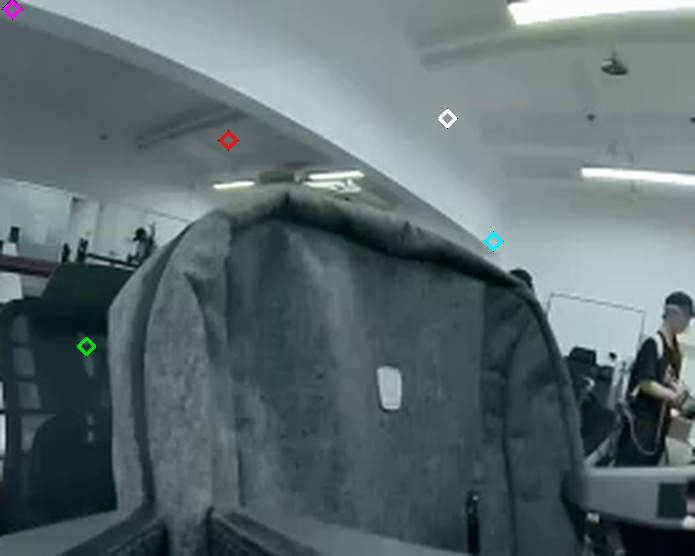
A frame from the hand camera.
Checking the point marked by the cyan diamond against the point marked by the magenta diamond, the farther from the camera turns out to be the point marked by the cyan diamond.
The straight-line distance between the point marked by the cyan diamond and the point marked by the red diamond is 384 centimeters.
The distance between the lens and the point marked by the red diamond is 569 centimeters.
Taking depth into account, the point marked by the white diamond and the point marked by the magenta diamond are 381 centimeters apart.
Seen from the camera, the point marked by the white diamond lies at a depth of 414 centimeters.
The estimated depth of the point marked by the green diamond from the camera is 79 centimeters.
